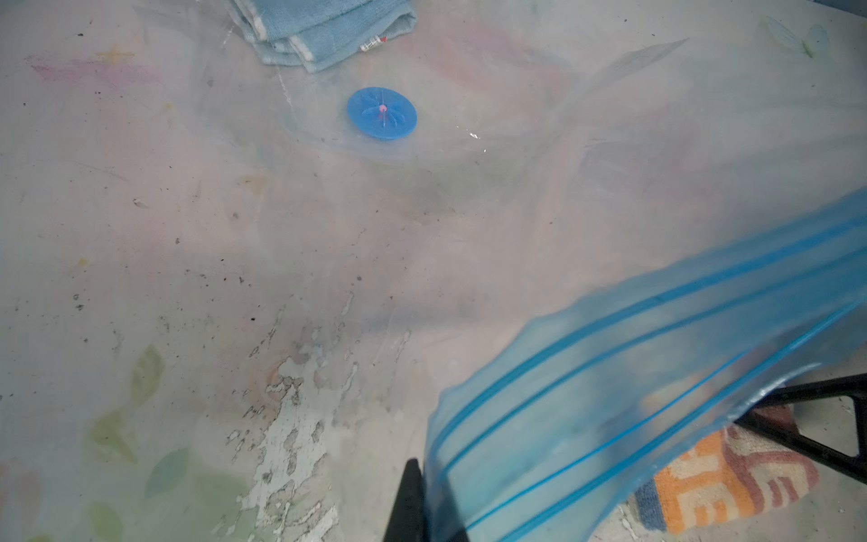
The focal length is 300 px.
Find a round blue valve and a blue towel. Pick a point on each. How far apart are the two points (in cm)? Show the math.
Round blue valve: at (380, 111), depth ≈ 24.1 cm
Blue towel: at (299, 32), depth ≈ 24.3 cm
Gap in the image plane ≈ 8.9 cm
Depth gap = 24.3 - 24.1 = 0.2 cm
Total distance = √(gap in the image plane² + depth gap²) = √(8.9² + 0.2²) = 8.9 cm
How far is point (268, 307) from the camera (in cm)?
19.4
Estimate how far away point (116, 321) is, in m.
0.177
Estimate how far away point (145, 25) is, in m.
0.221
